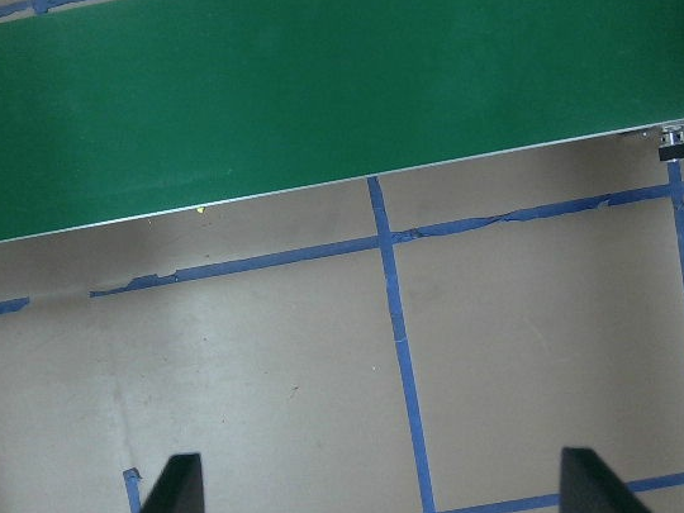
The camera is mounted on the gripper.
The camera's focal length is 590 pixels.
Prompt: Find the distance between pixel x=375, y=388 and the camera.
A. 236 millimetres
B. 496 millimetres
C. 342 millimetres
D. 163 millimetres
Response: B

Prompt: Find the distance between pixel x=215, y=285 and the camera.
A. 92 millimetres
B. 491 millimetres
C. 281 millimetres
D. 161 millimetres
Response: B

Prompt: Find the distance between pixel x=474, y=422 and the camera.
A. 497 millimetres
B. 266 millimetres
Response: A

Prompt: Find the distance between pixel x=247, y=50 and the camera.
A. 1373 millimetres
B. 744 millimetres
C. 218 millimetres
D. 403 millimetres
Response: D

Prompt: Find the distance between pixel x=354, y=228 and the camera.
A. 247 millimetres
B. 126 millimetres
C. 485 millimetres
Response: C

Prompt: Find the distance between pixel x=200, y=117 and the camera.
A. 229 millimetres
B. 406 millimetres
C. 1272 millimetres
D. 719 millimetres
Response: B

